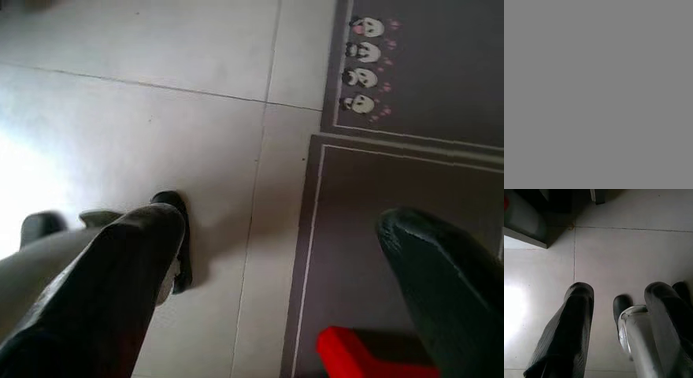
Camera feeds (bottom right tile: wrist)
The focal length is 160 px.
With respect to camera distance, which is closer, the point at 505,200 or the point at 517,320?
the point at 505,200

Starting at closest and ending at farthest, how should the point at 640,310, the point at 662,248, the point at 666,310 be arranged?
the point at 666,310 → the point at 640,310 → the point at 662,248

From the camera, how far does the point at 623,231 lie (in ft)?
2.022

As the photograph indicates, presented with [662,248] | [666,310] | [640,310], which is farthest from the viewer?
[662,248]

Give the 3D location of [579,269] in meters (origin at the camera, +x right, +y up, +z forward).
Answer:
(-0.073, 0.054, 0.646)

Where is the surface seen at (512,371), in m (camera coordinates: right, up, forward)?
(-0.380, -0.392, 0.737)

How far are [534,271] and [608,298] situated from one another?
1.056 ft

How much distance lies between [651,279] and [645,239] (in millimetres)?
156

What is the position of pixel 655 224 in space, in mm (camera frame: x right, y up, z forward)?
(222, 231, 608)

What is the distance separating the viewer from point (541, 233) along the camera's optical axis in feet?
1.907

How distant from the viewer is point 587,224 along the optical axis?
0.623 metres

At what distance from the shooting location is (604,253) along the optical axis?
0.631 m

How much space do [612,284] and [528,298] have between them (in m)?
0.356

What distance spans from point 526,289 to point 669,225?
0.636 metres

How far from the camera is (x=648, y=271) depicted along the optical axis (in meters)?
0.628

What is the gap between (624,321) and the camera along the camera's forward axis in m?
0.367

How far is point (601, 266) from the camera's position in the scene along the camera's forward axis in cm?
63.7

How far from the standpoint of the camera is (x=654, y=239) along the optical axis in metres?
0.614

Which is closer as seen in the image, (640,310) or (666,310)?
(666,310)

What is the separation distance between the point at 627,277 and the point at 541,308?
1.245ft

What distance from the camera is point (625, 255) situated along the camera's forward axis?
62.9 cm

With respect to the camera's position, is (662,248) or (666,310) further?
(662,248)

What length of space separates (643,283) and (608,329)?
0.795ft
